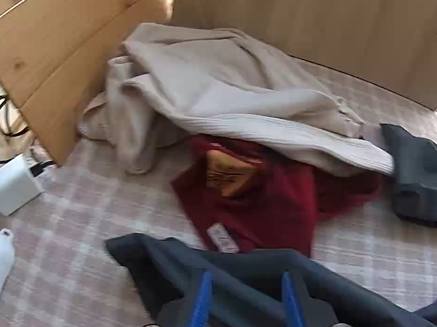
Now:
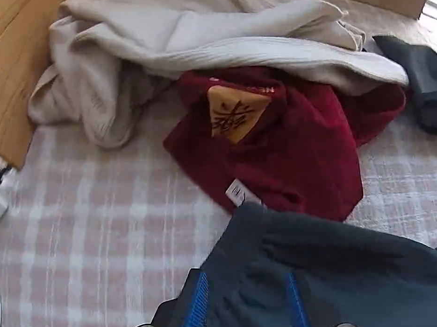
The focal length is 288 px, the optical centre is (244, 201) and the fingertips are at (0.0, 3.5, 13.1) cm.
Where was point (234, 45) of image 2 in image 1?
[237, 120]
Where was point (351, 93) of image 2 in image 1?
[333, 174]
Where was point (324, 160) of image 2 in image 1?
[287, 226]
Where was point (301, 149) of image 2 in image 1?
[270, 211]
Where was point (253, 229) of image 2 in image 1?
[218, 260]
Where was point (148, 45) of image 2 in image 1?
[175, 104]
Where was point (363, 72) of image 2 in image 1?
[345, 159]
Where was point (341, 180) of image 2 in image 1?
[298, 244]
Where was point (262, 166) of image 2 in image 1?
[240, 218]
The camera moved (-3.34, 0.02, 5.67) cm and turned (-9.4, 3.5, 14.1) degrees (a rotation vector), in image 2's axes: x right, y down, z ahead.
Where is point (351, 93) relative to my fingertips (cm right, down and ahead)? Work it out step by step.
Same point in image 1: (333, 174)
Lens distortion: too large to triangulate
Depth: about 22.3 cm
Right of the camera: about 9.2 cm
Down from the camera: about -9.3 cm
Offset = (right, down, depth) - fingertips = (9.2, -9.3, 22.3) - (0.0, 3.5, 13.1) = (9.2, -12.8, 9.2) cm
Between the fingers? no
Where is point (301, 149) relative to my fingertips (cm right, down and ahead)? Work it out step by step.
Same point in image 1: (270, 211)
Lens distortion: small
Without the rotation = (270, 211) rotated by (9.4, -3.5, -14.1) degrees = (248, 160)
Parallax in x = 248 - 301 = -53 px
Pixels from centre = 248 - 244 = 4 px
Depth = (focal length * move right - pixels from centre * move ahead) / parallax = (288 * (-3.34) - 4 * 5.67) / (-53) = (-961.92 - 22.68) / (-53) = -984.6 / (-53) = 18.6 cm
Right of the camera: about 3.8 cm
Down from the camera: about -3.5 cm
Offset = (right, down, depth) - fingertips = (3.8, -3.5, 18.6) - (0.0, 3.5, 13.1) = (3.8, -7.0, 5.5) cm
Between the fingers? no
